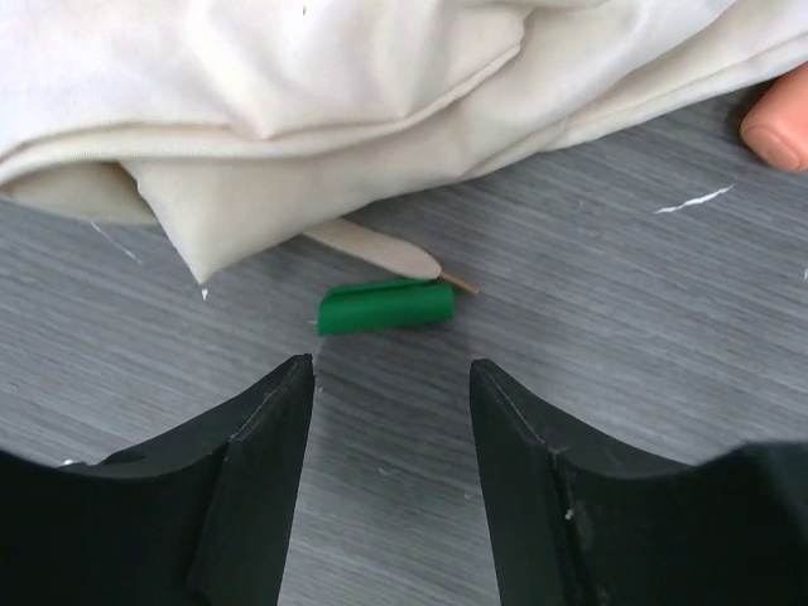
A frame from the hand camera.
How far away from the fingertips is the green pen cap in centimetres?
2.0 cm
